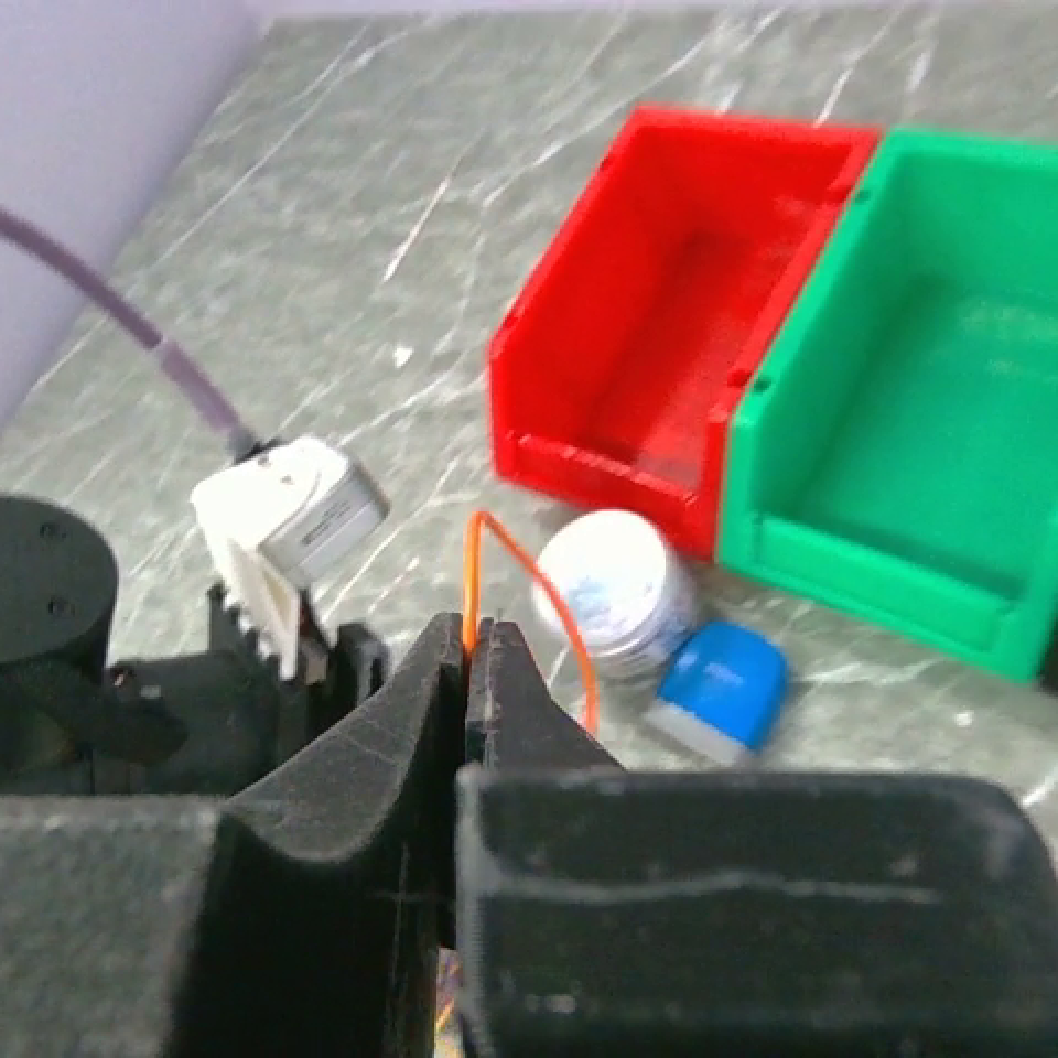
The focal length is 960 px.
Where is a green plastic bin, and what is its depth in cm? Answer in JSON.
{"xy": [942, 402], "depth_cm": 40.2}
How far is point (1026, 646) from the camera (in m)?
0.314
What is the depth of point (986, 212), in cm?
37.6
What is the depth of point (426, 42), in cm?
68.1
